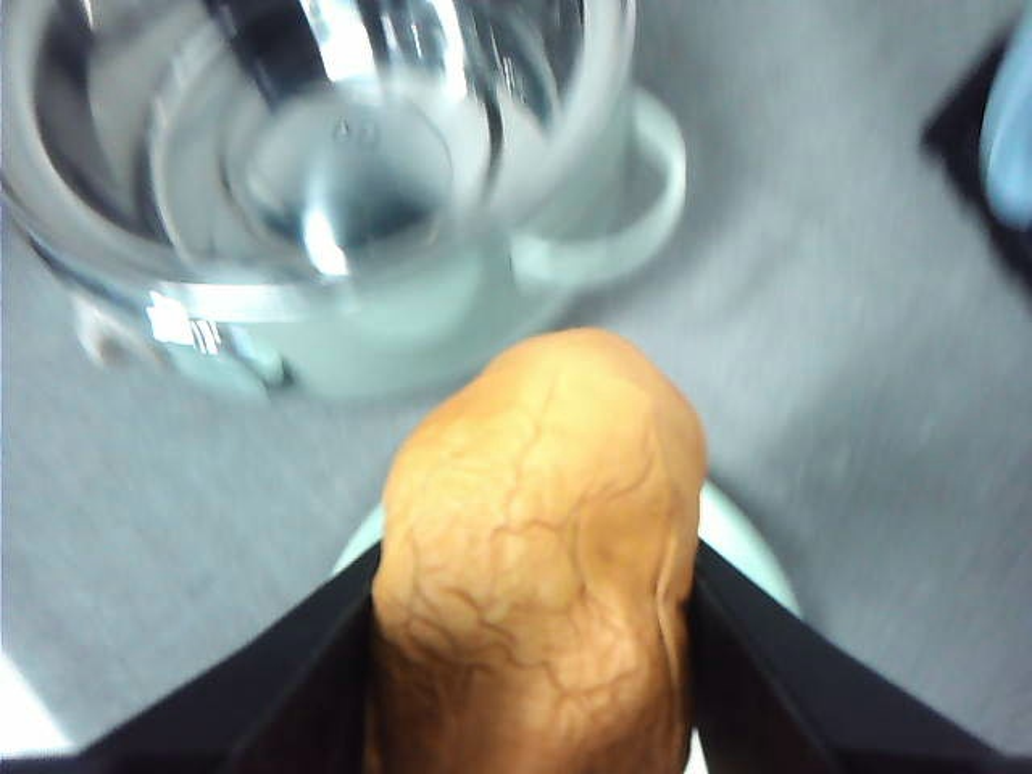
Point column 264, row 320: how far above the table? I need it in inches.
4.9
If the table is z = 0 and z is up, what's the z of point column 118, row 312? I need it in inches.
4.5
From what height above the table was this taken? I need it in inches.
13.4
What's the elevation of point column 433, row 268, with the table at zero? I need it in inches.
5.2
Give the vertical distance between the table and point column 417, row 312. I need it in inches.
4.3
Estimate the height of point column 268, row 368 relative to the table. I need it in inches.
3.4
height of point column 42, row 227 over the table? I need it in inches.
5.1
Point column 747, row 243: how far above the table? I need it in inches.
0.0
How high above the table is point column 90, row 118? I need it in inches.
3.4
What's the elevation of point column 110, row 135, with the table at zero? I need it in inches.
2.9
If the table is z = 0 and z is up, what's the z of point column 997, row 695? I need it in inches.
0.0
